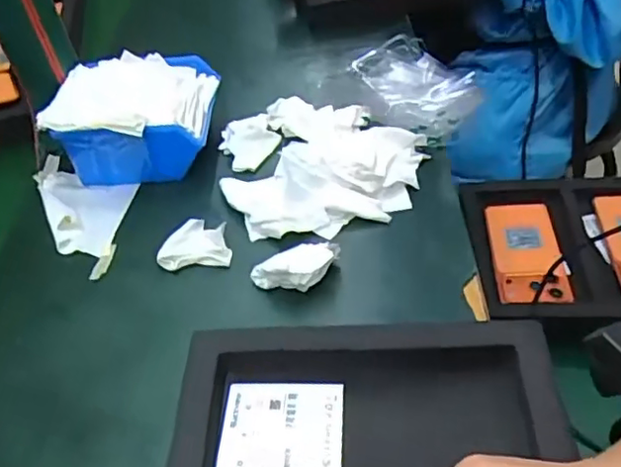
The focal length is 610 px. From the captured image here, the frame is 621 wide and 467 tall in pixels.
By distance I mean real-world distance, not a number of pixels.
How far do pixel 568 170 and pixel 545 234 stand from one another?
1.033 ft

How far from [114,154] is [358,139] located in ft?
0.729

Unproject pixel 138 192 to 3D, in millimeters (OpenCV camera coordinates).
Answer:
(-156, -37, 558)

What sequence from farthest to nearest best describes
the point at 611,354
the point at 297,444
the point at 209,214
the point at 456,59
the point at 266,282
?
the point at 456,59 → the point at 209,214 → the point at 266,282 → the point at 297,444 → the point at 611,354

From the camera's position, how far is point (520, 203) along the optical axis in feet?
2.526

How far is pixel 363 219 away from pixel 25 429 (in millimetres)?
286

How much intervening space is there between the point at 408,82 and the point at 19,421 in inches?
18.23

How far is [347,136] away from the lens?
0.584 m

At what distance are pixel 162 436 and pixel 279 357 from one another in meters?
0.089

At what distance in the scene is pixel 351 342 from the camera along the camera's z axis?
0.380 metres

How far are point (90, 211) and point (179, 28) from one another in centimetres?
32.8

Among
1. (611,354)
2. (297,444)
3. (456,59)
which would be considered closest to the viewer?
(611,354)

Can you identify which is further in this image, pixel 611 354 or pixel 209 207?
pixel 209 207

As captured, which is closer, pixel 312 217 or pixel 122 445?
pixel 122 445

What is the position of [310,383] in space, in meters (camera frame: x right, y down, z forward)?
(0.000, 0.094, 0.386)

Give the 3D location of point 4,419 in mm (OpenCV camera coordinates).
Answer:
(-200, 121, 401)

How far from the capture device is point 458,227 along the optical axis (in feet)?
1.681

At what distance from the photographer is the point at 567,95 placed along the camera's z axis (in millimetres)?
925

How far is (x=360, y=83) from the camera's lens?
0.618 meters

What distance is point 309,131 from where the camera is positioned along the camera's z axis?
0.590 metres

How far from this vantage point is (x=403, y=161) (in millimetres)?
544

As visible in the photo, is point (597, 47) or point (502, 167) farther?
point (502, 167)

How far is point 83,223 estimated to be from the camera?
53.3 cm
